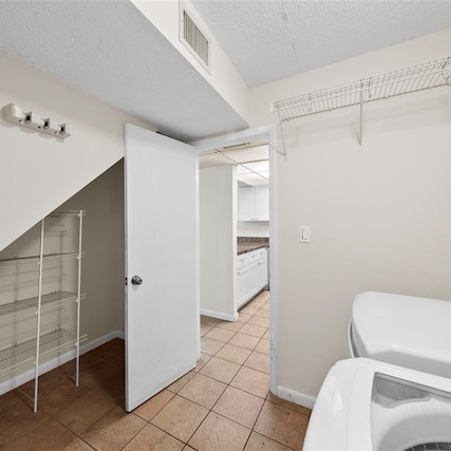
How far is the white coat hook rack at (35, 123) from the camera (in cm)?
114.9
